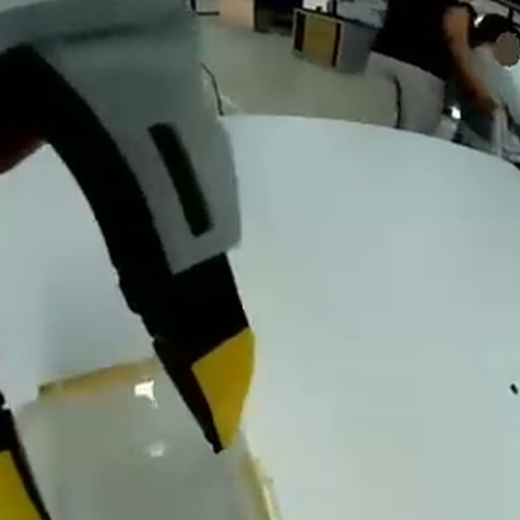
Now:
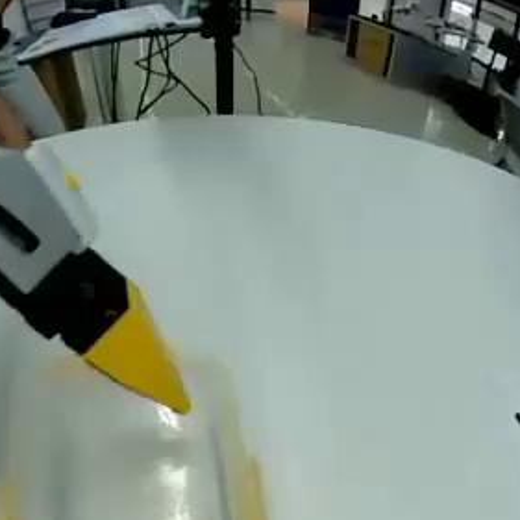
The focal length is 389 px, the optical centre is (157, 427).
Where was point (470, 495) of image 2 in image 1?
[479, 476]
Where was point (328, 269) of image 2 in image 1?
[313, 265]
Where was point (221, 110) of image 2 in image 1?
hidden
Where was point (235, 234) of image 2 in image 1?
hidden
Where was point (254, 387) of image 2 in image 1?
[255, 394]
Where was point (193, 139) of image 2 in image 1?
hidden
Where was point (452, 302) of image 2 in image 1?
[437, 286]
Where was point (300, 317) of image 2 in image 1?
[292, 317]
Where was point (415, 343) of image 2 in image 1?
[407, 331]
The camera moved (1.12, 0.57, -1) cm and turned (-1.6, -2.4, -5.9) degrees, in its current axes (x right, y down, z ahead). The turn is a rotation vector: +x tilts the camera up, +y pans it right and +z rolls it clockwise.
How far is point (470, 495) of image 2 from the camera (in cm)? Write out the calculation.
Same point in image 1: (479, 476)
Lens distortion: too large to triangulate
Estimated depth ≈ 20.8 cm
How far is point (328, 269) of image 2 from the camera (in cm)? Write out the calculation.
Same point in image 1: (313, 265)
Lens distortion: too large to triangulate
Estimated depth ≈ 28.9 cm
